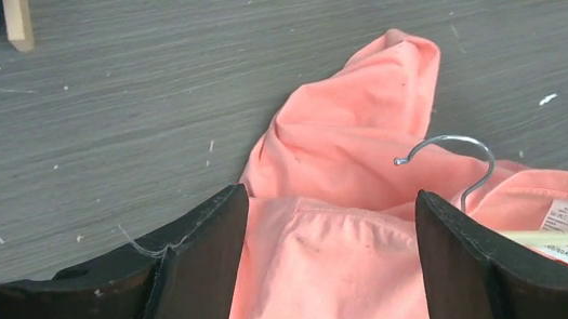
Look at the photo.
Q1. How far should the end effector advance along its axis to be level with the label at (566,216), in cm? Number only.
A1. 5.3

Q2. lateral offset of the label at (566,216) from the gripper fingers, in cm? Number only. Use signs: + is right.
A2. 14.6

